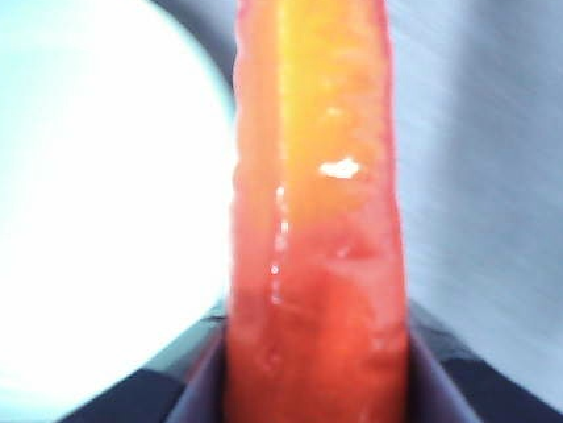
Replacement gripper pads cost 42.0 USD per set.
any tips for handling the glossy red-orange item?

Keep a gentle but steady hold, as its shiny surface may be slippery.

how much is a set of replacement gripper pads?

A set costs 42.0 USD.

depth from camera for the spot at (317, 228)
(Unit: inches) Answer in JSON.

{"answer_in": 3.9}

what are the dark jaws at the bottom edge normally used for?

gripping and holding objects

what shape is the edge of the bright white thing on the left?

curved, like part of a circle

